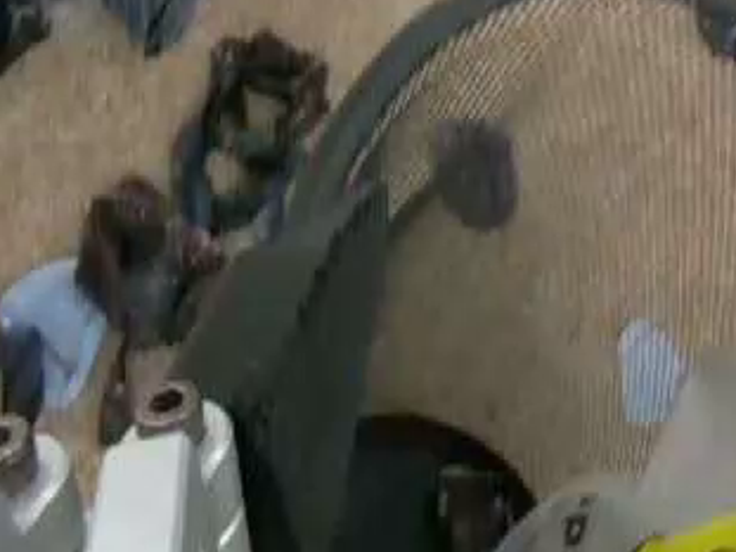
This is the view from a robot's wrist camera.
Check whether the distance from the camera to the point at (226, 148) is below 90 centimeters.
yes

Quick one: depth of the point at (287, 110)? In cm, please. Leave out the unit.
45.6

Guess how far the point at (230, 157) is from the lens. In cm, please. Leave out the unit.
44.2

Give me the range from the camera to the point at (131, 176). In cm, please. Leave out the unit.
42.4

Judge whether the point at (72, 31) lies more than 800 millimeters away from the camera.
no

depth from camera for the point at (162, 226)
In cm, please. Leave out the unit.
41.7

